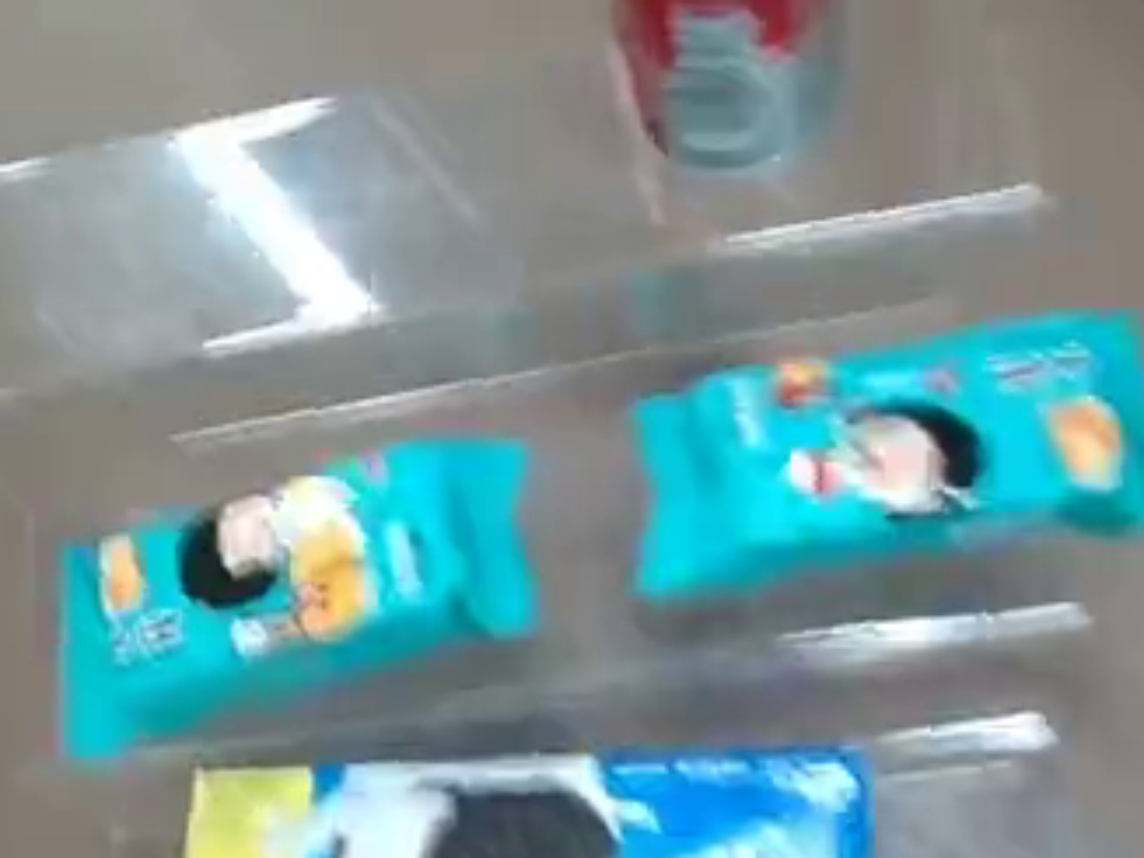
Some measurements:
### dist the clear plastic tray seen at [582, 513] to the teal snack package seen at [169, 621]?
approx 17.1 cm

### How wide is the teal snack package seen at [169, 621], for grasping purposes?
Just about 5.0 cm.

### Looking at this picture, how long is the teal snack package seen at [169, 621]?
It's 12.0 cm long.

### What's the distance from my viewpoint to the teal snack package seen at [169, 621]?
Estimated at 33.4 cm.

